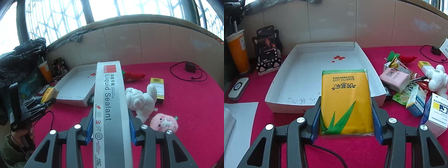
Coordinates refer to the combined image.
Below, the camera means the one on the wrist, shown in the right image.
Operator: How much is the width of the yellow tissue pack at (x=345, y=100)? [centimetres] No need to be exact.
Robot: Around 5 centimetres across.
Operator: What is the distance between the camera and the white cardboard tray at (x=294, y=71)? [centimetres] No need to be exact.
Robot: 33 centimetres from the camera.
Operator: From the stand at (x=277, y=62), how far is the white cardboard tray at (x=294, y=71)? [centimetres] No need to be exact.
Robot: Approximately 8 centimetres.
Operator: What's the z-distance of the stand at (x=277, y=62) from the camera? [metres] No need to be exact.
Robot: 0.33 metres.
